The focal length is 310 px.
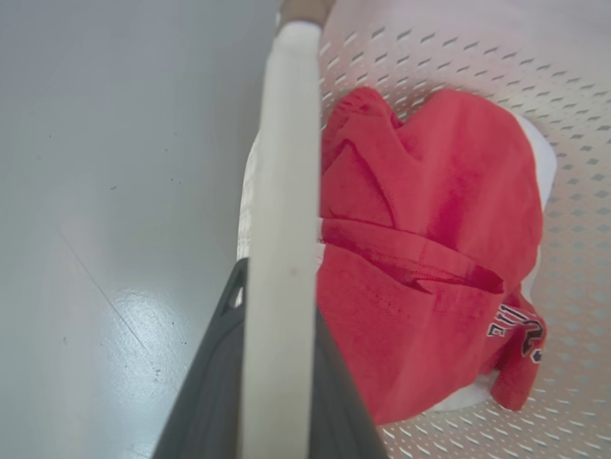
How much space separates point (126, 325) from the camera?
0.191m

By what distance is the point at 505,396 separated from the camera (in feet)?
0.718

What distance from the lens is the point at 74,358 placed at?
179mm

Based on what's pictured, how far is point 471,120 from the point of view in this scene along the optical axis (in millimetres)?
172

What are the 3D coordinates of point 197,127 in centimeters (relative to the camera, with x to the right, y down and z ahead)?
(-7.6, -7.1, 20.6)

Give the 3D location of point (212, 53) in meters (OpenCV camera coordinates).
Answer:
(-0.067, -0.126, 0.208)

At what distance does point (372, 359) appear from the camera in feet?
0.489

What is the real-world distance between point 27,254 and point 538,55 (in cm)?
30.6

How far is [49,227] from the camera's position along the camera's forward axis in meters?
0.176

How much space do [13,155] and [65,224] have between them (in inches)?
2.10

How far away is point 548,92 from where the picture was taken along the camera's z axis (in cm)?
17.9

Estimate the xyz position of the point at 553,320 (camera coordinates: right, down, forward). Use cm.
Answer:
(18.1, 6.7, 24.2)

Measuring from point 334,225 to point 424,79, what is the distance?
9.3cm

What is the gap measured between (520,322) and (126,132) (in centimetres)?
28.3

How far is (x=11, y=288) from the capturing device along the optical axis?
0.548 ft

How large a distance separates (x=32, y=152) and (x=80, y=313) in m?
0.108

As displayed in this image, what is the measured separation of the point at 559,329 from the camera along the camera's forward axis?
241 mm

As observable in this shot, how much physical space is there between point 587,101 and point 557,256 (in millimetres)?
109
